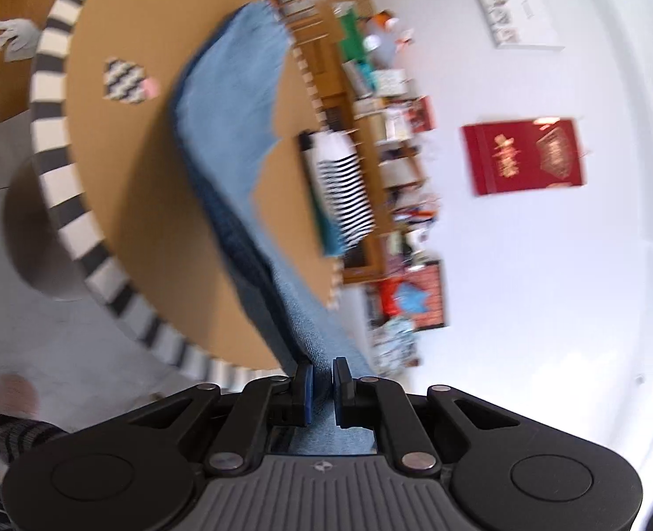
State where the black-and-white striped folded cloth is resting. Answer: It is on the round table with the tan top, next to the blue denim.
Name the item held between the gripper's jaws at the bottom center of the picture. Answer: Blue denim garment
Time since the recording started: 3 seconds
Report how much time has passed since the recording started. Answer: 3 seconds have passed since the recording started.
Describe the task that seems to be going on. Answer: The gripper seems to be handling a denim garment on a table, probably to fold it.
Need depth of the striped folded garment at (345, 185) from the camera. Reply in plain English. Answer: As far as I can tell, the striped folded garment at (345, 185) is 2.7 feet from the camera.
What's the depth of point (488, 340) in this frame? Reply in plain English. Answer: The depth of point (488, 340) is 5.8 feet.
